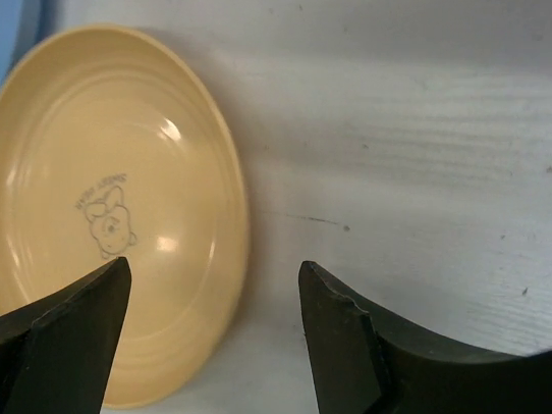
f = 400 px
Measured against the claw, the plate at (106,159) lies left.
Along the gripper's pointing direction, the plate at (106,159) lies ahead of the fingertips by 90 mm.
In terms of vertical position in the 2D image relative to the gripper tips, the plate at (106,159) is further up.
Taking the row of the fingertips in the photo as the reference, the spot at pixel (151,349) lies below it.
